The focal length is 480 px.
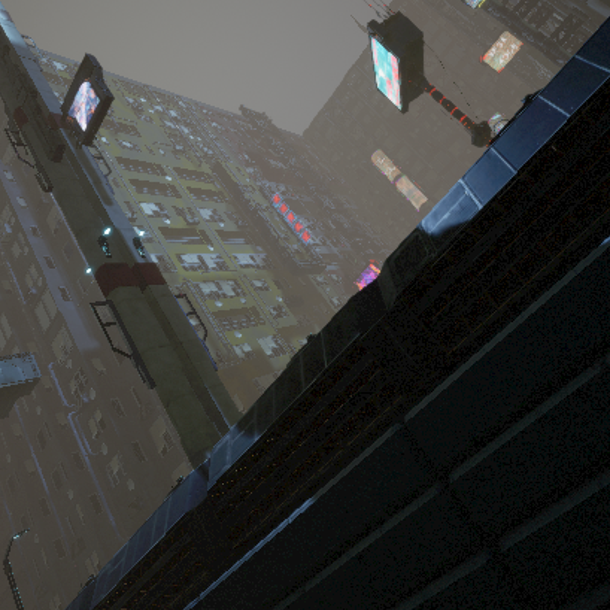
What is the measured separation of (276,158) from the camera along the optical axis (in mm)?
65651

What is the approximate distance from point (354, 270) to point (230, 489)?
47.1m

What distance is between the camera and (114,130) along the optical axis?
155ft

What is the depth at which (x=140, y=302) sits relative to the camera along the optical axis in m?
16.7

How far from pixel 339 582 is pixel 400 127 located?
2695 inches

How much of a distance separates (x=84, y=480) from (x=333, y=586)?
1171 inches

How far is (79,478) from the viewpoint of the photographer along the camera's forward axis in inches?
1307

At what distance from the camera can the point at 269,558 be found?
8775 millimetres

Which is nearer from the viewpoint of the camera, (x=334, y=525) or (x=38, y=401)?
(x=334, y=525)

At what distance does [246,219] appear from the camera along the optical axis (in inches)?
1925

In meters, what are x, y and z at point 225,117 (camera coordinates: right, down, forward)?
(-11.02, -26.66, 65.41)

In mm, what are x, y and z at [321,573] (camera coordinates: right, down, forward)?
(307, 4172, 8186)

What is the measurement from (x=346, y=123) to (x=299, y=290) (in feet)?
139

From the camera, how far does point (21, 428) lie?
129ft

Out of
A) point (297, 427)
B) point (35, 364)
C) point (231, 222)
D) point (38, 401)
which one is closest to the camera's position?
point (297, 427)

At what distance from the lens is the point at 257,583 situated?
29.5 feet

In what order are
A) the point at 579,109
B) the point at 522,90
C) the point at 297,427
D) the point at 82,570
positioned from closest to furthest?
the point at 579,109 → the point at 297,427 → the point at 82,570 → the point at 522,90

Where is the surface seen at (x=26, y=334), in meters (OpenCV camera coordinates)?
(-20.14, 1.82, 37.36)

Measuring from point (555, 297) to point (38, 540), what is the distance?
3997 centimetres

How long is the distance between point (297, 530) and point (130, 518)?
930 inches

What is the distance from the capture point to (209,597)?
9802 millimetres

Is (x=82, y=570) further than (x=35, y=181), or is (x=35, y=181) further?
(x=35, y=181)

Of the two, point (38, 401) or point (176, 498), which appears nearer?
point (176, 498)
